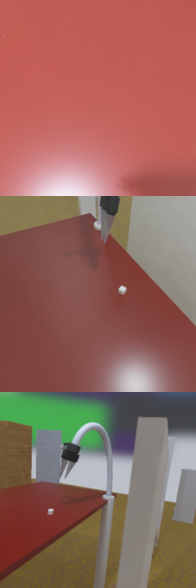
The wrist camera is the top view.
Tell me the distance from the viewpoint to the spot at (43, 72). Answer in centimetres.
37.3
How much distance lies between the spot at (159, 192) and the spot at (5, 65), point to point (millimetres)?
275
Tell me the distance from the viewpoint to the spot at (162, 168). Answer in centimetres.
32.0
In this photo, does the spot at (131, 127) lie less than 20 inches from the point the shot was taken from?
yes
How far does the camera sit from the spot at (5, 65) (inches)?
15.1
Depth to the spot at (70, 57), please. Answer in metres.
0.374
